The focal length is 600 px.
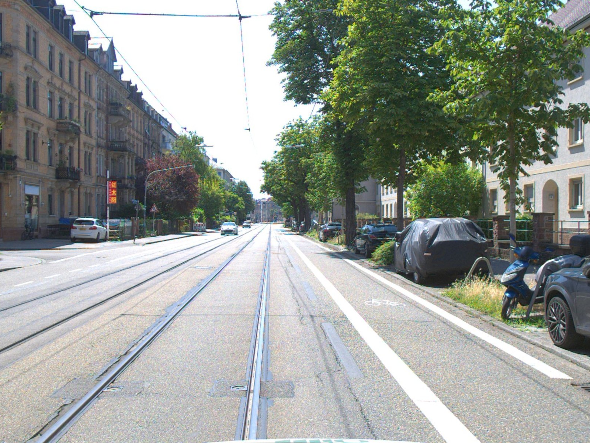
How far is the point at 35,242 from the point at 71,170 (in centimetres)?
950

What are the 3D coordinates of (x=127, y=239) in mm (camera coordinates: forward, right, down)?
(46412, -13098, 1294)

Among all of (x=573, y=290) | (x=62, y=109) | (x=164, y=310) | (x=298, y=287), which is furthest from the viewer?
(x=62, y=109)

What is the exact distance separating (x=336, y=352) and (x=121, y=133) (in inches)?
2582

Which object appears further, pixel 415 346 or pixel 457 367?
pixel 415 346

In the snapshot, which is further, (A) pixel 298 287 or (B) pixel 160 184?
(B) pixel 160 184

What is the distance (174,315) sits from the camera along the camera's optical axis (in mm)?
9704

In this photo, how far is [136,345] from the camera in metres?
7.49

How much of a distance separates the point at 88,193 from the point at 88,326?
164ft

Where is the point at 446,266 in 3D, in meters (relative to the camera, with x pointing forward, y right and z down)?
(15.05, 3.82, 1.08)

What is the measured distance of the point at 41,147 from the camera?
43927 mm

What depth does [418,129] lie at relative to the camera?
20.3 meters

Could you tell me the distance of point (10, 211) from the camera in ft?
130

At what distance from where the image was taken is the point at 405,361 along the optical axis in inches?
267

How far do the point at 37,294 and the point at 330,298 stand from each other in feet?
20.0

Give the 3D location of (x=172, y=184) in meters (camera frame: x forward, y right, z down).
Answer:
(68.11, -14.03, -4.03)

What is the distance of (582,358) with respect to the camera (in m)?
7.39

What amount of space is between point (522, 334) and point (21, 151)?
3904 centimetres

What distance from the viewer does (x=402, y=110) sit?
20374mm

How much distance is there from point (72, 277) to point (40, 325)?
7.83m

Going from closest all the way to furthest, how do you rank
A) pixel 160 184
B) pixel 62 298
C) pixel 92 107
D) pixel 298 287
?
pixel 62 298 → pixel 298 287 → pixel 92 107 → pixel 160 184

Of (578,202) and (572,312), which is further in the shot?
(578,202)

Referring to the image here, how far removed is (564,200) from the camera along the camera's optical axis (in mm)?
30231
